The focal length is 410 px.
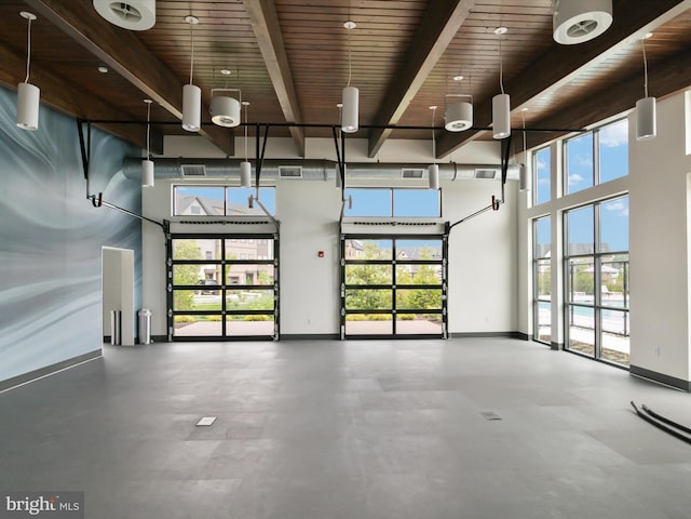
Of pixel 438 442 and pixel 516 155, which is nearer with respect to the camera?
pixel 438 442

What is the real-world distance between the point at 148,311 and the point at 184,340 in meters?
1.08

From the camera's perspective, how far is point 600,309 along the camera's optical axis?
7.85 meters

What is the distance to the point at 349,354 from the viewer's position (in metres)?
8.48

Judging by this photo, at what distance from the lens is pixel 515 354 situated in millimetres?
8492

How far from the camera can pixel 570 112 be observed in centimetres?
759

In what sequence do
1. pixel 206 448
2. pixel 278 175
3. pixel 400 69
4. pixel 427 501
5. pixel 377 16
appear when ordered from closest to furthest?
1. pixel 427 501
2. pixel 206 448
3. pixel 377 16
4. pixel 400 69
5. pixel 278 175

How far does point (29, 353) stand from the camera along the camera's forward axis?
6.42 m

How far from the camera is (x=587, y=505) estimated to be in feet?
9.59

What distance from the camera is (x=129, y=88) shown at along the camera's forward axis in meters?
6.92

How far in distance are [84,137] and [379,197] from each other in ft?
21.4

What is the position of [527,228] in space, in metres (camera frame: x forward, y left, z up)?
(10.24, -4.58, 0.77)

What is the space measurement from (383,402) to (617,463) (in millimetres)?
2511

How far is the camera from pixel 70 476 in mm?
3316

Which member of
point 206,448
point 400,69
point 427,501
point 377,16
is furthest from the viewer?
point 400,69

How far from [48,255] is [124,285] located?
3.04 m

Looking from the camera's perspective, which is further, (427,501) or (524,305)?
(524,305)

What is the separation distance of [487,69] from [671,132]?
9.48ft

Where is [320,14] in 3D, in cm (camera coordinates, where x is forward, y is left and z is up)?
(462, 29, 278)

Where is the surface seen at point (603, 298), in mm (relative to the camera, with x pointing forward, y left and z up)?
(7789, -4928, -754)

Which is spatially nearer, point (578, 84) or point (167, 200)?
point (578, 84)

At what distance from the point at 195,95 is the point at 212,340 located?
7012mm

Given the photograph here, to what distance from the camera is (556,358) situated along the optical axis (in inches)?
319
